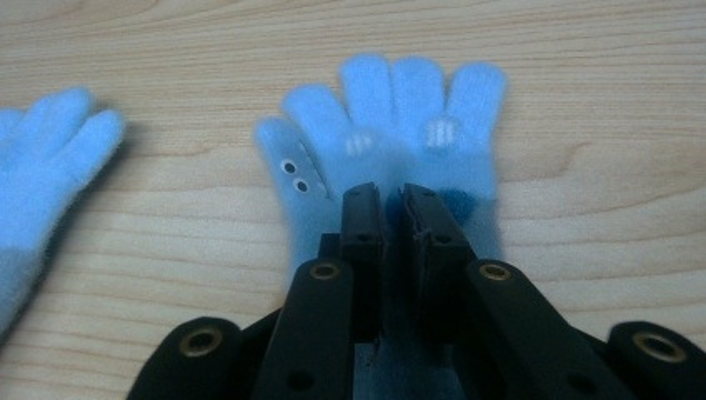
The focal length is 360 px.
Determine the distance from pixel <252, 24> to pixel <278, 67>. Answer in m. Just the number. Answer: 0.033
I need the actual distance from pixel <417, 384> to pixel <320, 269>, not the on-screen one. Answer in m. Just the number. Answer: 0.035
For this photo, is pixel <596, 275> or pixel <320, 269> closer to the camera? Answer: pixel <320, 269>
